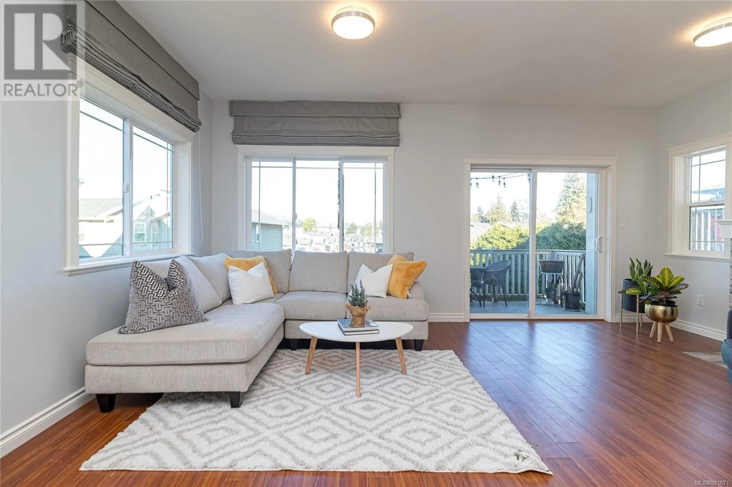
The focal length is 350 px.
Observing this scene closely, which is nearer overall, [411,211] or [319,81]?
[319,81]

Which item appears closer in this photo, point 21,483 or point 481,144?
point 21,483

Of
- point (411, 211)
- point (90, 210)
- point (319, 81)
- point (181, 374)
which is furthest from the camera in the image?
point (411, 211)

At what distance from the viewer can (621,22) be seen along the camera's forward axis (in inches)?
103

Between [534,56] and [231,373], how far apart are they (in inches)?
139

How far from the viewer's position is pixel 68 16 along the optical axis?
2023mm

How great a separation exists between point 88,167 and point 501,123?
4260 mm

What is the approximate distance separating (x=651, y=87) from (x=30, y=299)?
557 centimetres

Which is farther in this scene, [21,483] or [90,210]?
[90,210]

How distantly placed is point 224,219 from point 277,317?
6.85 feet

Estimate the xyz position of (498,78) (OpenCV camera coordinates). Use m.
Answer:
(1.37, -1.70, 3.60)

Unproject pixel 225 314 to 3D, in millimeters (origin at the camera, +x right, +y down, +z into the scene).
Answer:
(-1012, 517, 2531)

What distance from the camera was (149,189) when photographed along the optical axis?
322cm

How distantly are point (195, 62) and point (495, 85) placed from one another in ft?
10.0

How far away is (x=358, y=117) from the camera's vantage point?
4277 mm

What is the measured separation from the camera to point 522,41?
2.88m

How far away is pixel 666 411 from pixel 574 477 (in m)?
1.07

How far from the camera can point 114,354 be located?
1984 mm

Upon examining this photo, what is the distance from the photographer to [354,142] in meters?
4.30

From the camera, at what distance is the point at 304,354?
3.05m

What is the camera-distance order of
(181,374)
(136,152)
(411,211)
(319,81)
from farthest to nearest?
1. (411,211)
2. (319,81)
3. (136,152)
4. (181,374)

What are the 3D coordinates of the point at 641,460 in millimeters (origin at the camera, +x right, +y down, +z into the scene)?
(1286, 1015, 1638)

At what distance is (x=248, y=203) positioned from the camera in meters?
4.46
